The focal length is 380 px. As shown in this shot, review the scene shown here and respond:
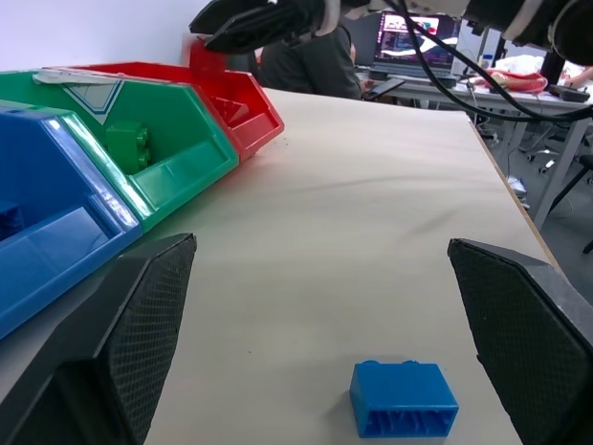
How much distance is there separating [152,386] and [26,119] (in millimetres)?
163

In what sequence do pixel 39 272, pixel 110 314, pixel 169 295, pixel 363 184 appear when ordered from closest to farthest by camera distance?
1. pixel 110 314
2. pixel 169 295
3. pixel 39 272
4. pixel 363 184

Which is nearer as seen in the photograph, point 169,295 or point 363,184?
point 169,295

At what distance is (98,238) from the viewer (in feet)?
0.549

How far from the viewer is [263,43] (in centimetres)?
32.5

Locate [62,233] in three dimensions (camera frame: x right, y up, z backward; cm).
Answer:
(-9.7, -0.5, -15.6)

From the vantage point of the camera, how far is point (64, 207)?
18.6cm

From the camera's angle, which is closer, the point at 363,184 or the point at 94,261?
the point at 94,261

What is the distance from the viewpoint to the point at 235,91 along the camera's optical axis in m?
0.392

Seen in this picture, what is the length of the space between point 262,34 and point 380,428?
30.1 centimetres

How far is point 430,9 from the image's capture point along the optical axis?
12.33 inches

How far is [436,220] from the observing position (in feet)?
0.949

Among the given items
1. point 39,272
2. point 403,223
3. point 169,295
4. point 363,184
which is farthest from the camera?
point 363,184

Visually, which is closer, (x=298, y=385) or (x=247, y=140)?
(x=298, y=385)

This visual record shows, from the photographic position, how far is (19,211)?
0.193 metres

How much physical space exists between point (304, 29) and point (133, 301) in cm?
30.7

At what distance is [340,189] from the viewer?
332 mm

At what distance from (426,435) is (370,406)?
0.085ft

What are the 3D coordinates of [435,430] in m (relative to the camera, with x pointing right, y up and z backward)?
(0.049, -0.073, -0.131)

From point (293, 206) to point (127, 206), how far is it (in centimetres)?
13.4

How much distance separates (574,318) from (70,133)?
208mm

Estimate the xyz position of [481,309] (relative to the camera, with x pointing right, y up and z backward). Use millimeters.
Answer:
(42, -20, -86)

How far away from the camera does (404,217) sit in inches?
11.42
